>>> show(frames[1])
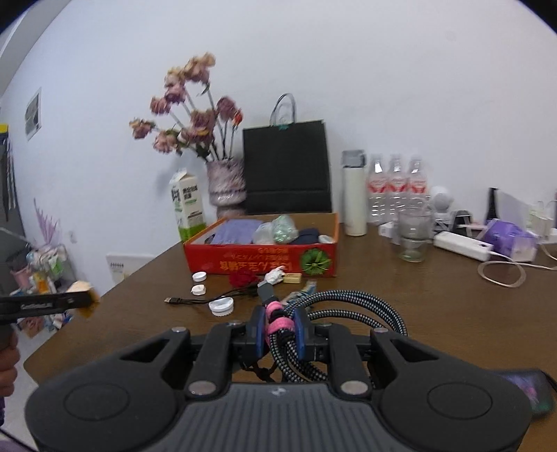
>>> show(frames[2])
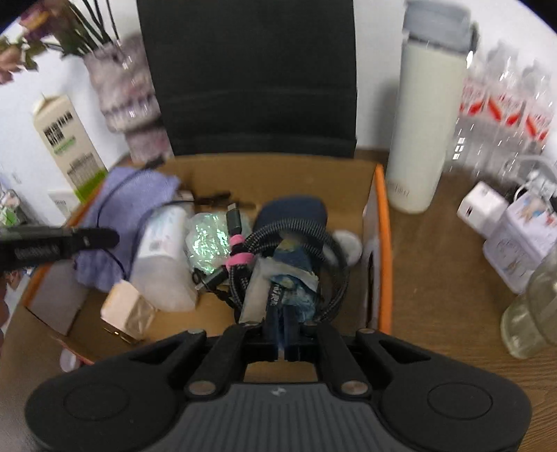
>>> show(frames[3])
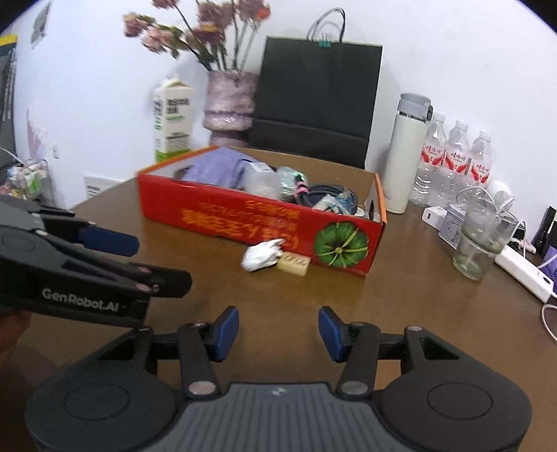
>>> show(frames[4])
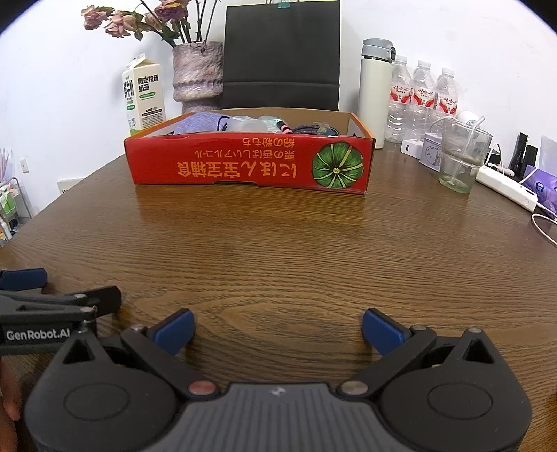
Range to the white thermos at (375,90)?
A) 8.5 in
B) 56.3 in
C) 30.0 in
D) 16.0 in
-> D
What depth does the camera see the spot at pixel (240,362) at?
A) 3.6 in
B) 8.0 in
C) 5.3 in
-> C
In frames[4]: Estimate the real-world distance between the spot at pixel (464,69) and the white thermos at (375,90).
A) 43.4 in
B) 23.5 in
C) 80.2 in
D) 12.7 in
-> D
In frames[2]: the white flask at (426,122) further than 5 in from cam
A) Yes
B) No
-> A
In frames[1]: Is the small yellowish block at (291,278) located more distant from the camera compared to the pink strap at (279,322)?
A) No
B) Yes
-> B
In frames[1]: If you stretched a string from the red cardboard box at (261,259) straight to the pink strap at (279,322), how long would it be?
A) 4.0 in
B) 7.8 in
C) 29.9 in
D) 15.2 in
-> D
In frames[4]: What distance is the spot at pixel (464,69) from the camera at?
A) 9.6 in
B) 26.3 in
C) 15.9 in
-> C
